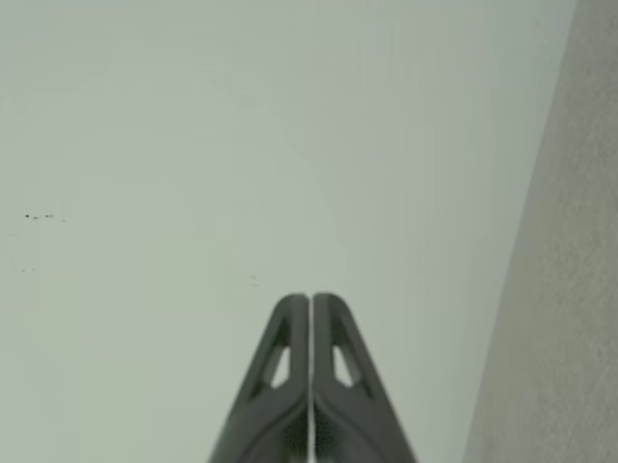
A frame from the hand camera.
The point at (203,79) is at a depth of 61.8 cm.
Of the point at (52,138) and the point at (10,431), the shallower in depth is the point at (52,138).
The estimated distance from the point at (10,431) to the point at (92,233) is 42.3 cm.
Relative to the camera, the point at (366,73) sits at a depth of 60.5 cm.
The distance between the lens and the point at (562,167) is 34.8 cm.
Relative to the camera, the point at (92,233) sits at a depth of 72.1 cm.
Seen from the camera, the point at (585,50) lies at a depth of 33.1 cm.
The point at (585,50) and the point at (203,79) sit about 39.4 cm from each other.
